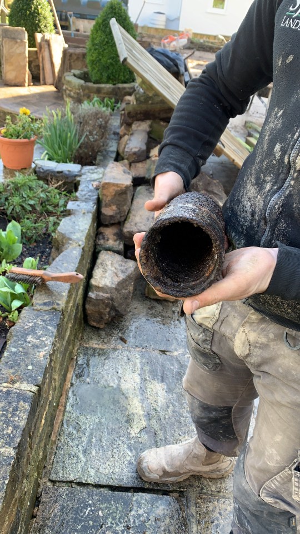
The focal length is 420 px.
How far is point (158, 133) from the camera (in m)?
5.121
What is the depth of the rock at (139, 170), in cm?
436.7
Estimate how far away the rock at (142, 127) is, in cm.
502.7
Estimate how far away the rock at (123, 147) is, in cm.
491.2
